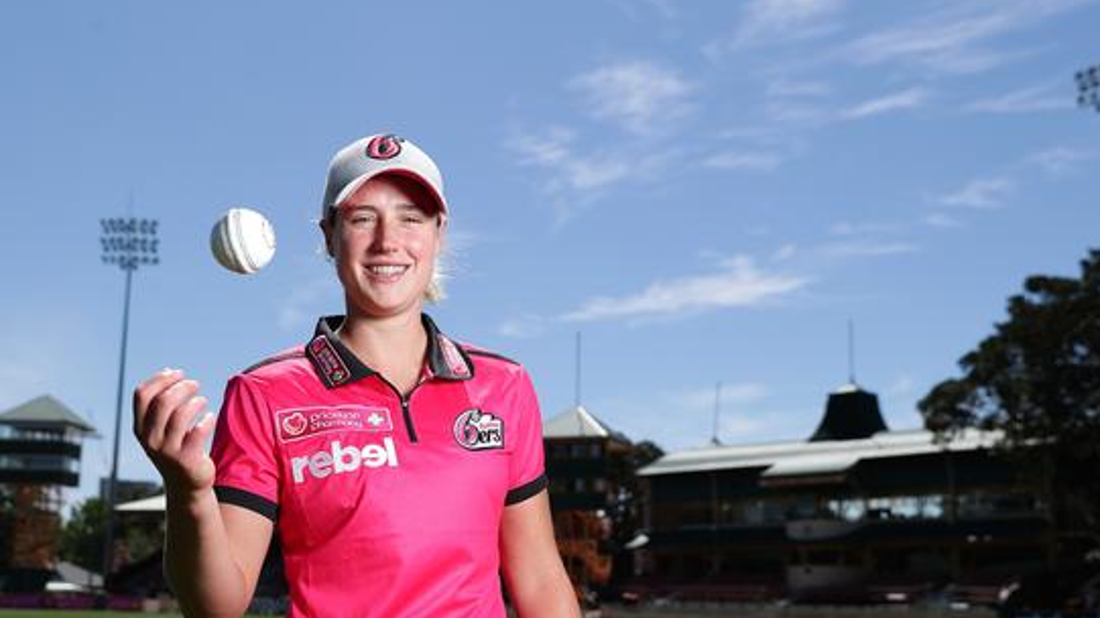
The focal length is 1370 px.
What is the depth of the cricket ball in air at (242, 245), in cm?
293.0
